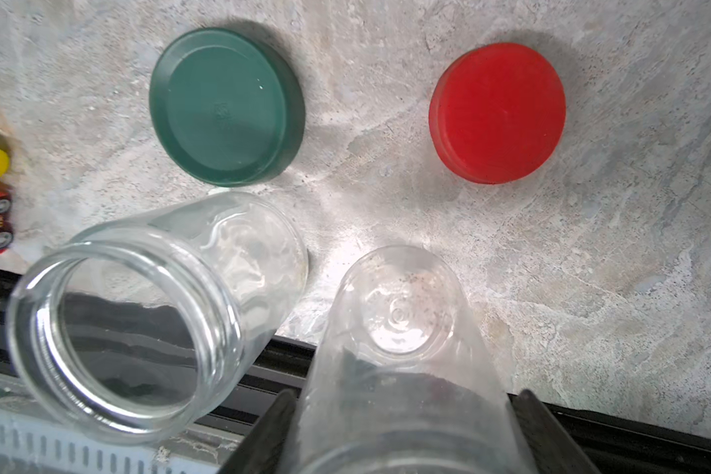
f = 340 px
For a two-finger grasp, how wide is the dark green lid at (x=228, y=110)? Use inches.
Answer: 3.3 in.
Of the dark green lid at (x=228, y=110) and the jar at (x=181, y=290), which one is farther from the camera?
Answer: The dark green lid.
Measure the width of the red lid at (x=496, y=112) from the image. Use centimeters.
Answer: 6.8 cm.
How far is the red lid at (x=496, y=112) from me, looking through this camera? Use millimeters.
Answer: 171 mm.
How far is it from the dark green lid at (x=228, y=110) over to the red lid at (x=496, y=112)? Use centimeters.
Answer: 14.8 cm.
